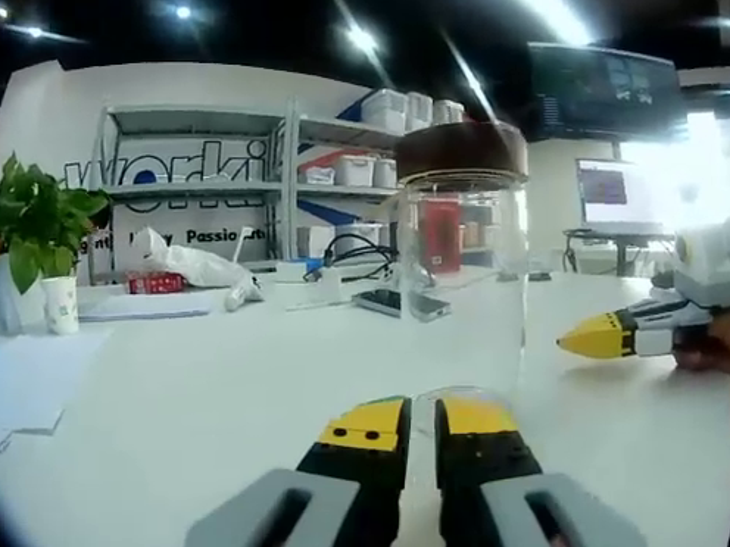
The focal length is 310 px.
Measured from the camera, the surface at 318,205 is 2.7 metres away.
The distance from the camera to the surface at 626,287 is 0.5 metres.
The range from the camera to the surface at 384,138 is 2.5 metres.
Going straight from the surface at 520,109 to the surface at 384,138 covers 2.3 metres.
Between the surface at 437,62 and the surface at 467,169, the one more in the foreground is the surface at 467,169.
